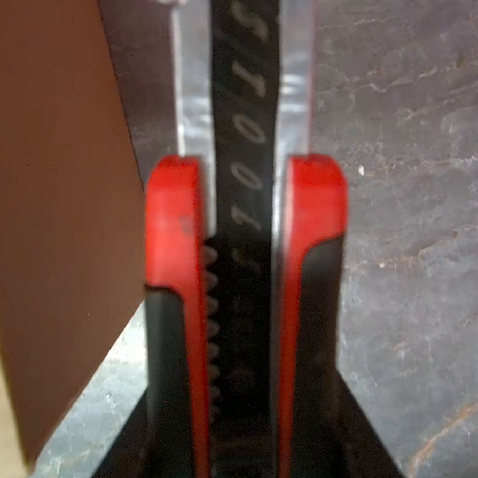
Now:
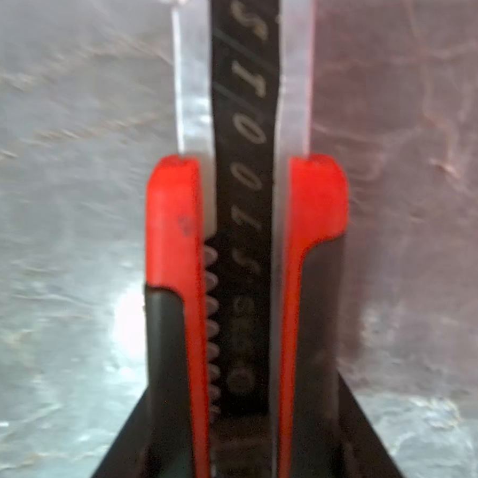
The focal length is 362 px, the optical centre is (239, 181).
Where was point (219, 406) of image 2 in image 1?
on the gripper
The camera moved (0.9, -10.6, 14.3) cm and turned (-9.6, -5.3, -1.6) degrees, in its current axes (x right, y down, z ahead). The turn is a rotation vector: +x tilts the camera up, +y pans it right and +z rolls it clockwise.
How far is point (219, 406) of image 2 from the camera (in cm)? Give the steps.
Same point in image 1: it moves with the camera, so can't triangulate
Depth ~ 7.1 cm
